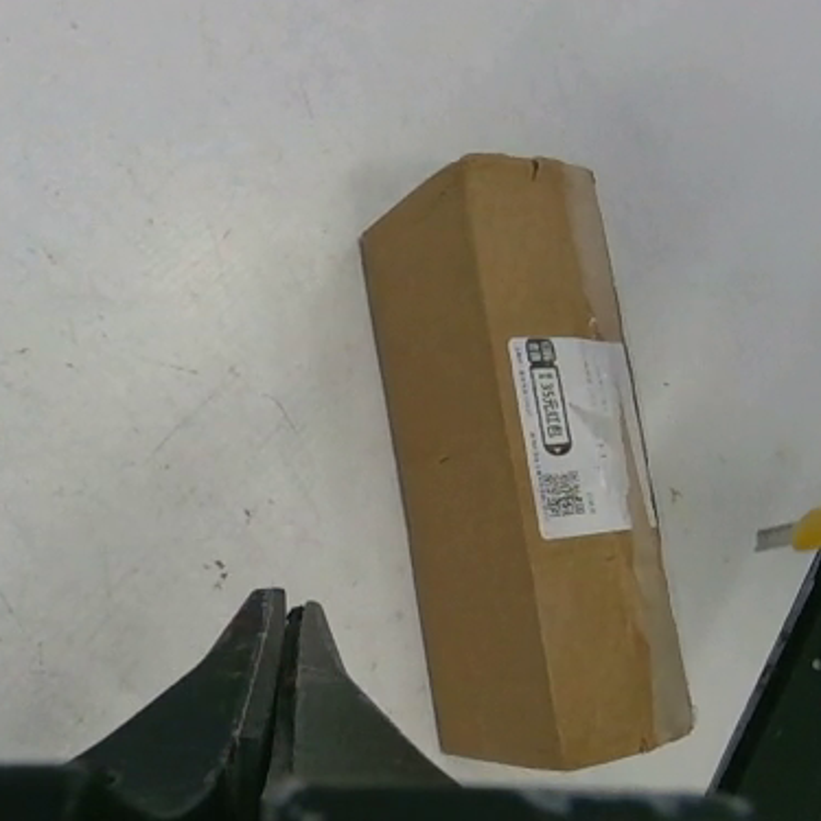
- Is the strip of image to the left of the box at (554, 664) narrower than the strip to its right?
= no
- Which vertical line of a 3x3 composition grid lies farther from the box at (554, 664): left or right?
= left
